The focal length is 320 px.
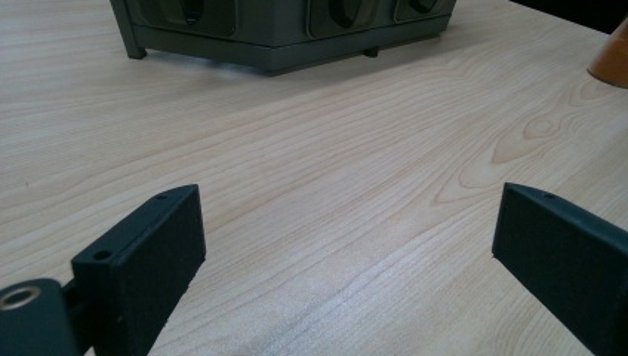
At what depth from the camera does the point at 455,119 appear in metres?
0.289

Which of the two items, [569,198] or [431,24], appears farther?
[431,24]

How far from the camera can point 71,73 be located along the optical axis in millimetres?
282

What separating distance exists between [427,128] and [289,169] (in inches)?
5.14

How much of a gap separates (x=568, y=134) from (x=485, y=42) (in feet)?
0.685

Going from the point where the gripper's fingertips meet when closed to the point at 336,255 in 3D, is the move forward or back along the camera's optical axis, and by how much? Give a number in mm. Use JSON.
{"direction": "forward", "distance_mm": 62}

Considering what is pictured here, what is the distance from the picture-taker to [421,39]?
0.416m

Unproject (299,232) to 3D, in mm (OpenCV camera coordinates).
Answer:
(-8, 30, 184)

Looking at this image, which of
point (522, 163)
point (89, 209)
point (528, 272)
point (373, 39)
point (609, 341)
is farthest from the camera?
point (373, 39)

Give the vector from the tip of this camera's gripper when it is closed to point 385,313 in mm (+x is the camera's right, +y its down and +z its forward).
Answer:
(25, 58, 41)

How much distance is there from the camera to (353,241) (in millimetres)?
184

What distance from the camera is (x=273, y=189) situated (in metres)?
0.207

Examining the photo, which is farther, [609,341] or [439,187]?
[439,187]

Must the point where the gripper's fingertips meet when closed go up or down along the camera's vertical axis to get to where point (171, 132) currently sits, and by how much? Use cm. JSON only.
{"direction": "up", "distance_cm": 4.2}

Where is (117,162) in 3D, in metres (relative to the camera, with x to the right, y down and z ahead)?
(-0.129, -0.011, 0.210)

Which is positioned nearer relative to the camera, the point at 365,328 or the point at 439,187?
the point at 365,328

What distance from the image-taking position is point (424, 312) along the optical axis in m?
0.157

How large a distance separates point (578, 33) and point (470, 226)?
514 millimetres

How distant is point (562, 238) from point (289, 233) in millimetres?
130

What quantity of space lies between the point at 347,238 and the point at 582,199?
0.592ft

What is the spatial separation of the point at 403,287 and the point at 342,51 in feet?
0.839

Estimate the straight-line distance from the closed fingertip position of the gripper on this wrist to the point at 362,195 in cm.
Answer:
10.0

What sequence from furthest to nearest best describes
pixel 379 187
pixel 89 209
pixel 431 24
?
1. pixel 431 24
2. pixel 379 187
3. pixel 89 209

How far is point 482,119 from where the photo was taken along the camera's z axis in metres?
0.294

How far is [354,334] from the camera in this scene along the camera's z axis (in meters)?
0.146

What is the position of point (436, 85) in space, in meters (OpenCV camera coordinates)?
(0.127, -0.097, 0.334)

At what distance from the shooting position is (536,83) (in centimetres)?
36.1
